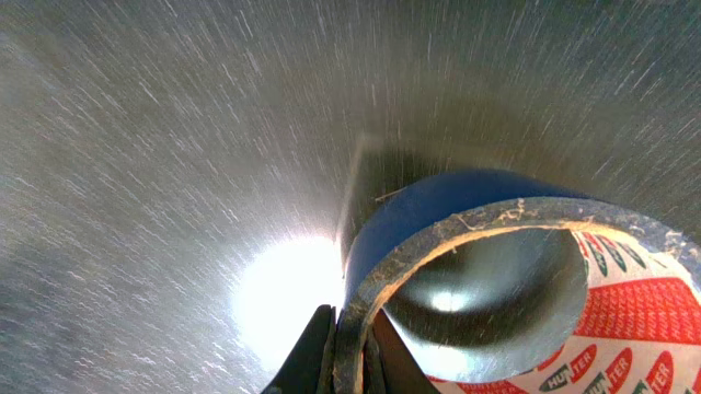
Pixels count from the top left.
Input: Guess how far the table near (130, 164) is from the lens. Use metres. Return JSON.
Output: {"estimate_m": 0.160}
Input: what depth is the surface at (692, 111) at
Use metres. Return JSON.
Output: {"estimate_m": 0.125}
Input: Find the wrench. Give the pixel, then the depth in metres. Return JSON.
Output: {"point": null, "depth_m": null}
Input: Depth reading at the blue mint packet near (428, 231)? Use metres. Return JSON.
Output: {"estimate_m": null}
